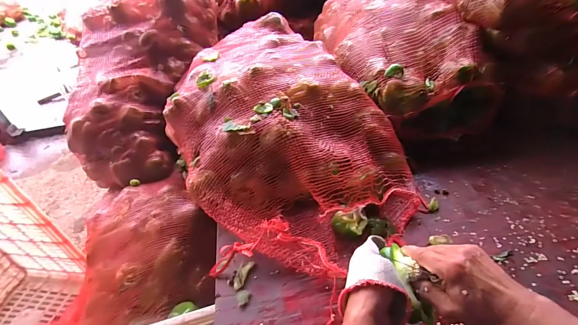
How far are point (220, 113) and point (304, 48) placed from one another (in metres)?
0.30

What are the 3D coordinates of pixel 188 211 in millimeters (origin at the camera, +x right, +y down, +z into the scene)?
(-249, 122, 751)

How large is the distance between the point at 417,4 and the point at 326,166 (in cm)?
56.0

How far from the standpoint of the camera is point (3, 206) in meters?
0.78

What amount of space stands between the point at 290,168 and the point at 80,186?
3.764 feet

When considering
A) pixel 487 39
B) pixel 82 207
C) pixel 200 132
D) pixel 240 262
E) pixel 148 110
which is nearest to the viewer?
pixel 240 262

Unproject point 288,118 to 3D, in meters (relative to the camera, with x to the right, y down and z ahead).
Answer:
(0.000, -0.087, 0.596)

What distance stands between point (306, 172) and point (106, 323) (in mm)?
574

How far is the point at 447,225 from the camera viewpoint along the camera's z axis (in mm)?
599

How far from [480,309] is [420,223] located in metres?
0.29

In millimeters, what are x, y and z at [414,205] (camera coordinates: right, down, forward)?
(253, 88, 607)

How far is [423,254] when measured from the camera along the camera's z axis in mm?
384

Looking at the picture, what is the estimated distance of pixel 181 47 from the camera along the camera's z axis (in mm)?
922

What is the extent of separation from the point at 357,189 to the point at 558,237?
379 millimetres

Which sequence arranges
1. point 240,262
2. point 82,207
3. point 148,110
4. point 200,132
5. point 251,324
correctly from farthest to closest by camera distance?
1. point 82,207
2. point 148,110
3. point 200,132
4. point 240,262
5. point 251,324

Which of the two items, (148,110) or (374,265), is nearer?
(374,265)

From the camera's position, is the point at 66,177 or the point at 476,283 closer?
the point at 476,283

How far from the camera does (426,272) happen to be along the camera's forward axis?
38.4 centimetres

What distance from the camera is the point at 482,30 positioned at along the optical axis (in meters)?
0.74

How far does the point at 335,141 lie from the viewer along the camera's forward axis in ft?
2.02

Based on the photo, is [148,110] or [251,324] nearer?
[251,324]

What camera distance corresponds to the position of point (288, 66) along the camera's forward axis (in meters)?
0.69

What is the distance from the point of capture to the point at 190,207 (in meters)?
0.76
